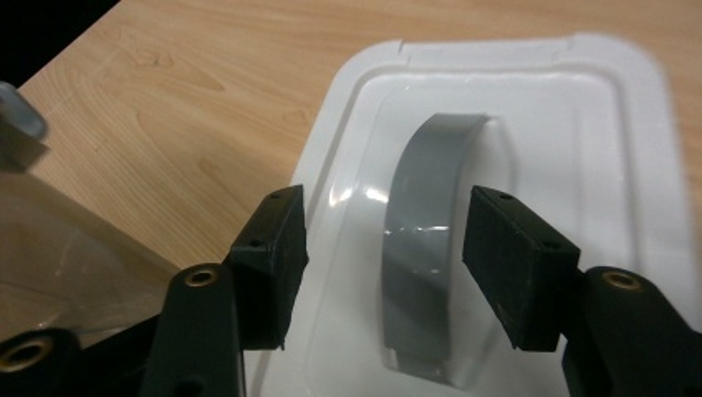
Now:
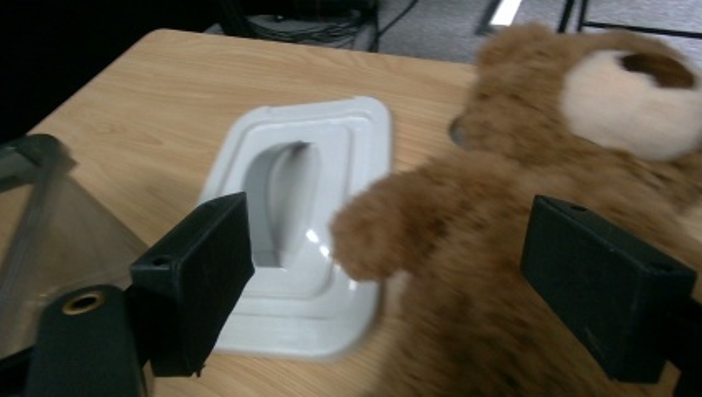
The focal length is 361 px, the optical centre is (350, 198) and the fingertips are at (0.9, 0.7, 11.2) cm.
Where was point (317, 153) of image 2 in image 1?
[501, 138]
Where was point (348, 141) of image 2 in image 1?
[570, 123]
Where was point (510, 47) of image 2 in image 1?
out of view
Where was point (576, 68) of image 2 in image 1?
out of view
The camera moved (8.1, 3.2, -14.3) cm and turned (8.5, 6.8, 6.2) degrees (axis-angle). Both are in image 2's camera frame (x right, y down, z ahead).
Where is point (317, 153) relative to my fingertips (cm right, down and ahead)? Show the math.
In image 1: (501, 138)
Lens distortion: small
With the camera's turn undone = (501, 138) rotated by (-8.5, -6.8, -6.2) degrees = (447, 181)
Parallax in x = 447 - 317 = 130 px
Pixels from centre = 447 - 350 = 97 px
Depth = (focal length * move right - pixels from centre * move ahead) / parallax = (361 * 8.1 - 97 * (-14.3)) / 130 = (2924.1 - (-1387.1)) / 130 = 4311.2 / 130 = 33.2 cm
Right of the camera = (x - centre x) * depth / focal length = (317 - 350) * 33.2 / 361 = -3.0 cm
Down from the camera = (y - centre y) * depth / focal length = (153 - 198) * 33.2 / 361 = -4.1 cm
From the fingertips = (right, down, depth) - fingertips = (-3.0, -4.1, 33.2) - (0.9, 0.7, 11.2) = (-3.9, -4.8, 22.0) cm
Between the fingers? no
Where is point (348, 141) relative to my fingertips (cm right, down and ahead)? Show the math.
In image 1: (570, 123)
Lens distortion: small
With the camera's turn undone = (570, 123) rotated by (-8.5, -6.8, -6.2) degrees = (505, 161)
Parallax in x = 505 - 348 = 157 px
Pixels from centre = 505 - 350 = 155 px
Depth = (focal length * move right - pixels from centre * move ahead) / parallax = (361 * 8.1 - 155 * (-14.3)) / 157 = (2924.1 - (-2216.5)) / 157 = 5140.6 / 157 = 32.7 cm
Right of the camera = (x - centre x) * depth / focal length = (348 - 350) * 32.7 / 361 = -0.2 cm
Down from the camera = (y - centre y) * depth / focal length = (141 - 198) * 32.7 / 361 = -5.2 cm
From the fingertips = (right, down, depth) - fingertips = (-0.2, -5.2, 32.7) - (0.9, 0.7, 11.2) = (-1.1, -5.9, 21.5) cm
Between the fingers? no
